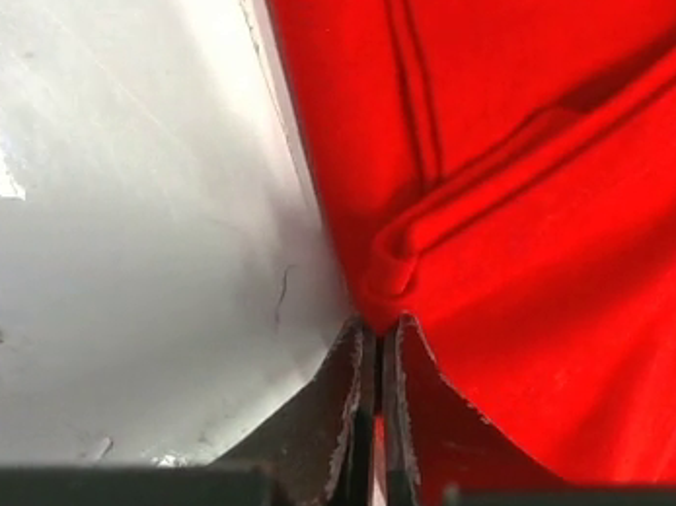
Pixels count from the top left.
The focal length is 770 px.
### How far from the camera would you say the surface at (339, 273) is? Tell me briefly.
From the viewpoint of this photo, the surface at (339, 273) is 0.153 m away.

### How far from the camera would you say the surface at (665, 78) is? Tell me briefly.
From the viewpoint of this photo, the surface at (665, 78) is 0.201 m away.

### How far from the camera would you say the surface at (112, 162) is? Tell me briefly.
From the viewpoint of this photo, the surface at (112, 162) is 0.112 m away.

